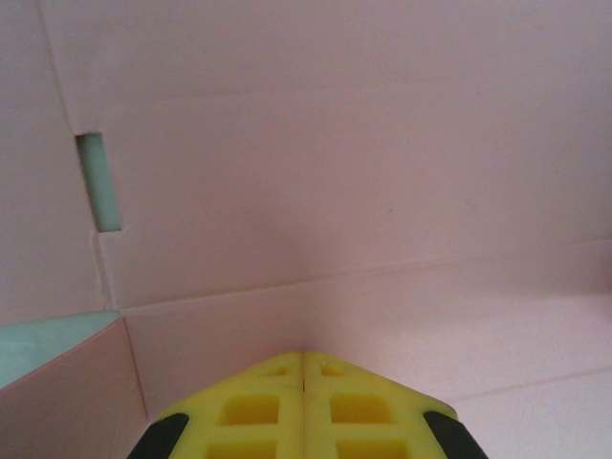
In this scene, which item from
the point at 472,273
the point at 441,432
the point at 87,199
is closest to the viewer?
the point at 441,432

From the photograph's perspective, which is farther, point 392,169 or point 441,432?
point 392,169

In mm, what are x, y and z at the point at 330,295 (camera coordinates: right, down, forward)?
(7, 16, 93)

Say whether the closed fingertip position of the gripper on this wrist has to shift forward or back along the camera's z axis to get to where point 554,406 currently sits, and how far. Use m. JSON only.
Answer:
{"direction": "forward", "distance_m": 0.021}

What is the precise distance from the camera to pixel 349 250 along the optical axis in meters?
0.091

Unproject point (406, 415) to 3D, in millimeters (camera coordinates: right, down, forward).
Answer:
(18, 31, 62)

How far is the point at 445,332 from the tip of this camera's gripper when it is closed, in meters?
0.040

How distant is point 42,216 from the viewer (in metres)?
0.077

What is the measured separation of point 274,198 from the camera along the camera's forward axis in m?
0.085

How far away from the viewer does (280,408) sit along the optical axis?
0.065 meters

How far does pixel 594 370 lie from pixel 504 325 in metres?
0.038

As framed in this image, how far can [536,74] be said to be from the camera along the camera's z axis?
88 mm

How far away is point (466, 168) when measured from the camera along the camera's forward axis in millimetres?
91

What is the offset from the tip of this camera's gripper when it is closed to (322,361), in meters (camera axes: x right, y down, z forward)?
(0.004, -0.006, -0.010)

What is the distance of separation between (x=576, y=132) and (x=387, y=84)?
5.2 centimetres

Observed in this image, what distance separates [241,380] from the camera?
0.245ft

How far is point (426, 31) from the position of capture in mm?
82

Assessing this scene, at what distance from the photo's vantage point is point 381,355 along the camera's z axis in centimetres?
10.0

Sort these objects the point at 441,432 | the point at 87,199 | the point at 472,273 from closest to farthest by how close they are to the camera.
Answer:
1. the point at 441,432
2. the point at 87,199
3. the point at 472,273

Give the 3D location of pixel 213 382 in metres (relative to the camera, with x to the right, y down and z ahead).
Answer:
(-0.021, 0.037, 0.092)

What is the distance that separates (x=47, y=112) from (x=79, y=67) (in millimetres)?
11

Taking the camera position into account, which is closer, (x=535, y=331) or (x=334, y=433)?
(x=334, y=433)

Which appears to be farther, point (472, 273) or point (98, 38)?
point (472, 273)

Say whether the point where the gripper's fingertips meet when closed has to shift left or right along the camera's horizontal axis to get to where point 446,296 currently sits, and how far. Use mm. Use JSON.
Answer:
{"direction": "right", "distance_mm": 38}

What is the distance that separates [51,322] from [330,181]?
0.069 meters

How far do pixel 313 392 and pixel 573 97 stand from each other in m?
0.093
